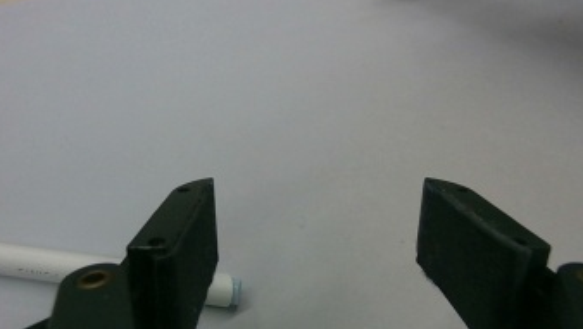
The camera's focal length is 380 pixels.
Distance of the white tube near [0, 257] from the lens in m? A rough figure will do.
0.15 metres.
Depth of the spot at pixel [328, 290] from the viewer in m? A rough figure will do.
0.16 metres.
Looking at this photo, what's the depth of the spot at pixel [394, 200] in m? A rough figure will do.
0.19 metres.
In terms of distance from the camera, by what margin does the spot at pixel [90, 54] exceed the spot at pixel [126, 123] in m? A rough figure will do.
0.05 metres.
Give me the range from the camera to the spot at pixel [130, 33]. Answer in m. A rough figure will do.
0.29 metres.
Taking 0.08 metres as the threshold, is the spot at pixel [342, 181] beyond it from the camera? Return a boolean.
True
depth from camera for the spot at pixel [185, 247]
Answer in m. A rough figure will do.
0.07 metres.
